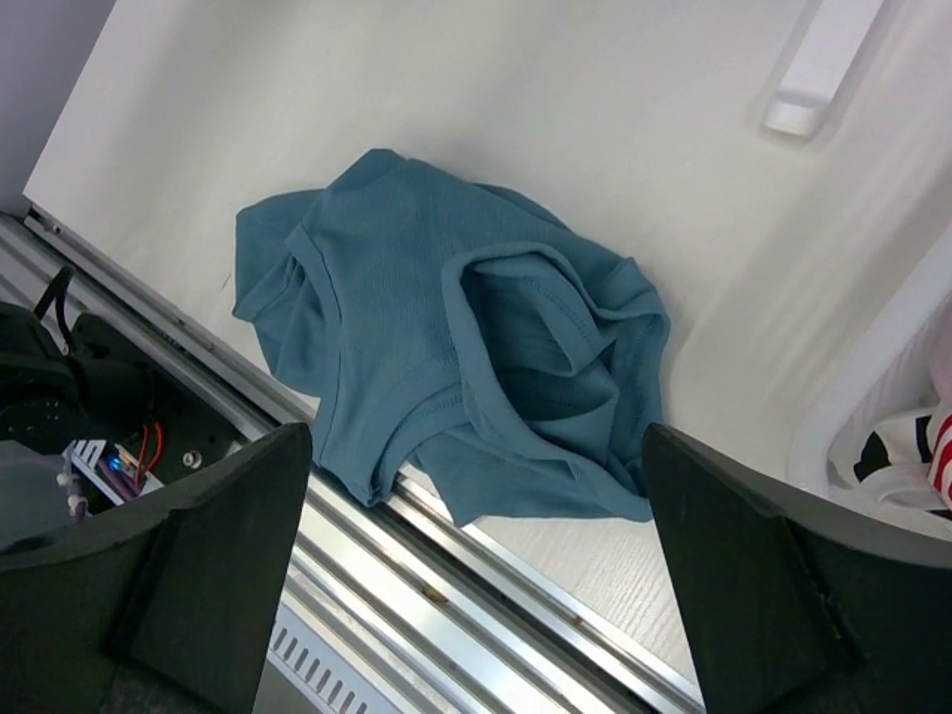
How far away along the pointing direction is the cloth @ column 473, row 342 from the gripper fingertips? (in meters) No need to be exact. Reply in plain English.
0.13 m more.
